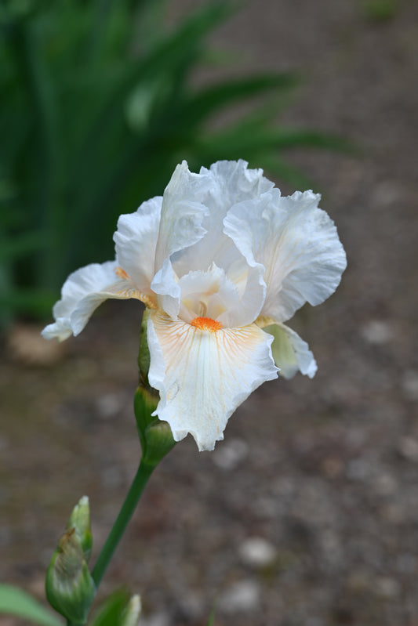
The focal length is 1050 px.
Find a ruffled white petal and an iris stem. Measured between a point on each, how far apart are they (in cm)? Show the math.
Ruffled white petal: pixel (205, 374), depth ~ 45.0 cm
Iris stem: pixel (121, 520), depth ~ 48.7 cm
Offset in the image plane ~ 8.0 cm
Depth offset = 48.7 - 45.0 = 3.7 cm
Straight-line distance = sqrt(offset in the image plane**2 + depth offset**2) = sqrt(8.0**2 + 3.7**2) = 8.8 cm
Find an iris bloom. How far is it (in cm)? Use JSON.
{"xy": [215, 290], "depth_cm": 49.8}
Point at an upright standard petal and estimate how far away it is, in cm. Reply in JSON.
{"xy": [178, 231], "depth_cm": 46.7}
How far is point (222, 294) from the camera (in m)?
0.489
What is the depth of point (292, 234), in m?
0.484
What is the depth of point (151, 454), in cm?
47.3
